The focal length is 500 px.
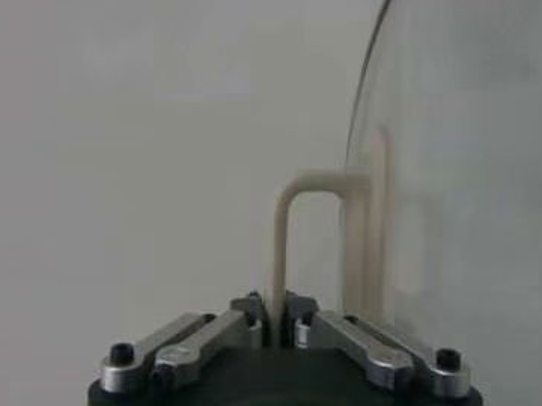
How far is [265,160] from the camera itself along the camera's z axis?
594 mm

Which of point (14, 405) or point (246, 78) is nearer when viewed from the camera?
point (246, 78)

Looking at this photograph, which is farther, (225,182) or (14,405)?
(14,405)

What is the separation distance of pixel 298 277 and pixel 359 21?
31.4 centimetres

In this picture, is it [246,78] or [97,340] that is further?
[97,340]

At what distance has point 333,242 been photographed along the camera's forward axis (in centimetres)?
61.6

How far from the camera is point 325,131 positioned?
0.589m

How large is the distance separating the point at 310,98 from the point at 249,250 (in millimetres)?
199

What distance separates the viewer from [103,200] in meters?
0.602

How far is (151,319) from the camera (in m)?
0.632

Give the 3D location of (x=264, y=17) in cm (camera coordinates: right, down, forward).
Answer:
(-0.8, -21.4, 56.1)

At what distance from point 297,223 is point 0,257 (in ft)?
1.238

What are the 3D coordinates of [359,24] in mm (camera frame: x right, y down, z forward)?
(101, -205, 565)

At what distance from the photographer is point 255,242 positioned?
0.614m

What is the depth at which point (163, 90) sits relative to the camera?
57.7 cm

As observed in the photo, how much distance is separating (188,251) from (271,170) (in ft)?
0.473

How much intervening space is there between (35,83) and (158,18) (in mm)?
168

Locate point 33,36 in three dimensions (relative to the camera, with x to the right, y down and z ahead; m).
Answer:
(-0.280, -0.196, 0.564)

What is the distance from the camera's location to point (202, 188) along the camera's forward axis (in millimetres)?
600

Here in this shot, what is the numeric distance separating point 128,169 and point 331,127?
0.250 meters

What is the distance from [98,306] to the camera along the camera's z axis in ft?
2.063
